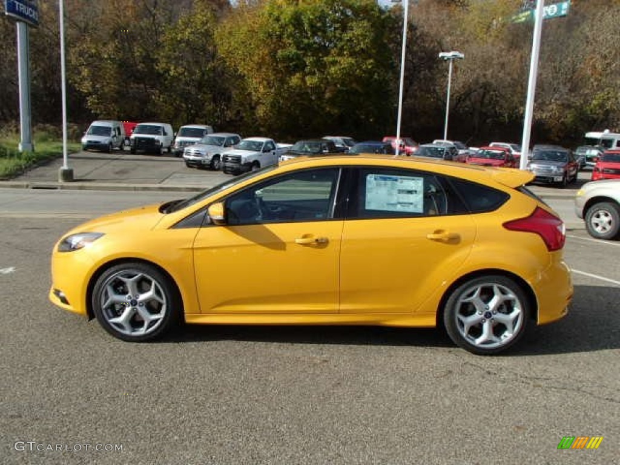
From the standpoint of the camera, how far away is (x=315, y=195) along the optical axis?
15.2ft

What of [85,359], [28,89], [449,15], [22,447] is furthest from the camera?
[449,15]

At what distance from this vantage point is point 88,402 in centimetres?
348

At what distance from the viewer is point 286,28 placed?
4250 cm

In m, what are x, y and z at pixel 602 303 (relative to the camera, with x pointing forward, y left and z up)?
(5.94, -3.16, -0.76)

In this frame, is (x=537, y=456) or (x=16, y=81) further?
(x=16, y=81)

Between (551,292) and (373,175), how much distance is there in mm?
1695

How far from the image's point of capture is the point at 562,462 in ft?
9.82

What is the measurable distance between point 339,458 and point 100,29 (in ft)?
163

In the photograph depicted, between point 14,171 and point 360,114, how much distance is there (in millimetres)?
30968

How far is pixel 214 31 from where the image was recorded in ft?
147

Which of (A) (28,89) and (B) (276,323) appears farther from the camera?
(A) (28,89)

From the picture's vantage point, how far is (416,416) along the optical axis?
3426 mm

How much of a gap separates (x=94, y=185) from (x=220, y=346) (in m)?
17.3

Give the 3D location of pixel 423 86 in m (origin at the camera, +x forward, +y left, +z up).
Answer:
(55.41, -11.45, 14.75)

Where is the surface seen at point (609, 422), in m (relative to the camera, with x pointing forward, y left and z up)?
(3.42, -1.87, -1.19)

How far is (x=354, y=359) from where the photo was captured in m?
4.27

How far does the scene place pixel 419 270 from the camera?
4.33 meters

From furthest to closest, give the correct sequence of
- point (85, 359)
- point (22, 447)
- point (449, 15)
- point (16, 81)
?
point (449, 15)
point (16, 81)
point (85, 359)
point (22, 447)

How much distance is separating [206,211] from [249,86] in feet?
136

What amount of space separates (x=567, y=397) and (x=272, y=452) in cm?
211

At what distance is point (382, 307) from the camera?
441cm

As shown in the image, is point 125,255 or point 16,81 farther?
point 16,81
